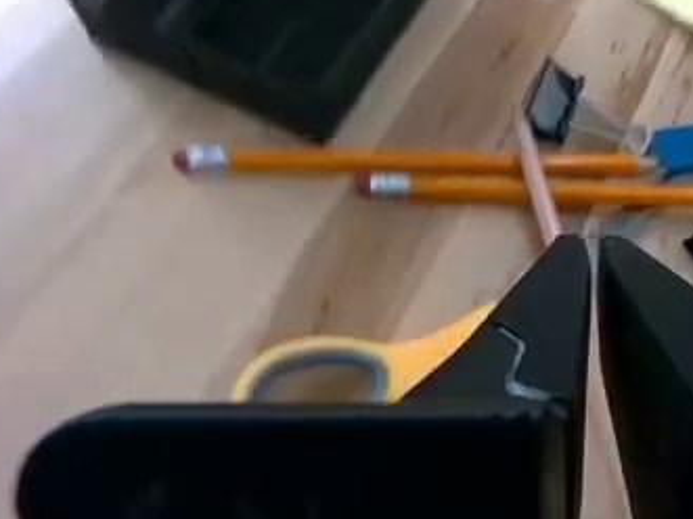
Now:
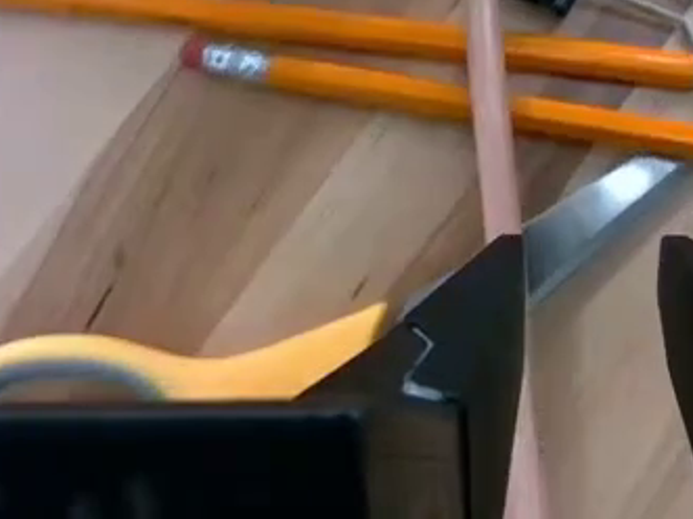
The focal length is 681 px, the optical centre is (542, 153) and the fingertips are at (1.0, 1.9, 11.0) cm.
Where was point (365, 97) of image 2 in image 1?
[463, 196]
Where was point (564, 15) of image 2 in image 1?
[562, 143]
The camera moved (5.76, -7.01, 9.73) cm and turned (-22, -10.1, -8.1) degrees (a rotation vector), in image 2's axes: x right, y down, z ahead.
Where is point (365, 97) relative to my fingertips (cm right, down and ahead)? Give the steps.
Same point in image 1: (463, 196)
Lens distortion: small
With the camera's turn undone = (463, 196) rotated by (22, 10.1, 8.1) degrees = (597, -76)
Shift in x = 597 - 365 = 232 px
Pixels from centre = 597 - 542 = 55 px
Depth = (focal length * move right - pixels from centre * move ahead) / shift = (681 * 5.76 - 55 * 9.73) / 232 = (3922.56 - 535.15) / 232 = 3387.41 / 232 = 14.6 cm
Right of the camera = (x - centre x) * depth / focal length = (365 - 542) * 14.6 / 681 = -3.8 cm
Down from the camera = (y - centre y) * depth / focal length = (97 - 153) * 14.6 / 681 = -1.2 cm
Offset = (right, down, depth) - fingertips = (-3.8, -1.2, 14.6) - (1.0, 1.9, 11.0) = (-4.8, -3.1, 3.6) cm
Between the fingers? no
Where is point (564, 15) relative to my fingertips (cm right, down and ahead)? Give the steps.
Same point in image 1: (562, 143)
Lens distortion: small
With the camera's turn undone = (562, 143) rotated by (22, 10.1, 8.1) degrees = (714, -124)
Shift in x = 714 - 564 = 150 px
Pixels from centre = 714 - 542 = 172 px
Depth = (focal length * move right - pixels from centre * move ahead) / shift = (681 * 5.76 - 172 * 9.73) / 150 = (3922.56 - 1673.56) / 150 = 2249 / 150 = 15.0 cm
Right of the camera = (x - centre x) * depth / focal length = (564 - 542) * 15.0 / 681 = 0.5 cm
Down from the camera = (y - centre y) * depth / focal length = (15 - 153) * 15.0 / 681 = -3.0 cm
Offset = (right, down, depth) - fingertips = (0.5, -3.0, 15.0) - (1.0, 1.9, 11.0) = (-0.5, -4.9, 4.0) cm
Between the fingers? no
